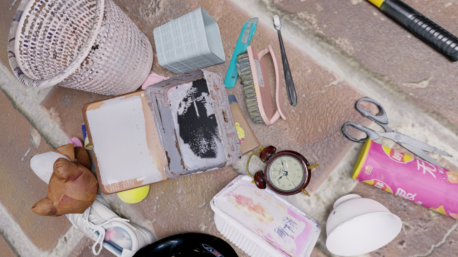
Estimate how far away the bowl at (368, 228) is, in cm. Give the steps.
Edge pixels: (326, 225), (401, 224)
True size across the line of sight ≈ 12.2 cm
Size in pixels = √((401 − 326)² + (225 − 224)²) = 75 px
Focal length ≈ 330 px
Depth = focal length × true size ÷ size in pixels = 330 × 12.2 ÷ 75 = 53.7 cm
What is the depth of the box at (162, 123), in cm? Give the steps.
Edge pixels: (89, 143), (230, 108)
True size across the line of sight ≈ 26.8 cm
Size in pixels = √((230 − 89)² + (143 − 108)²) = 145 px
Depth = focal length × true size ÷ size in pixels = 330 × 26.8 ÷ 145 = 61.0 cm
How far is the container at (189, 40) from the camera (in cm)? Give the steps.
Edge pixels: (155, 49), (219, 33)
True size across the line of sight ≈ 13.0 cm
Size in pixels = √((219 − 155)² + (49 − 33)²) = 66 px
Depth = focal length × true size ÷ size in pixels = 330 × 13.0 ÷ 66 = 65.0 cm
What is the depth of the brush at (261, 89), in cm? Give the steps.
Edge pixels: (251, 45), (271, 125)
True size across the line of sight ≈ 15.1 cm
Size in pixels = √((271 − 251)² + (125 − 45)²) = 82 px
Depth = focal length × true size ÷ size in pixels = 330 × 15.1 ÷ 82 = 60.8 cm
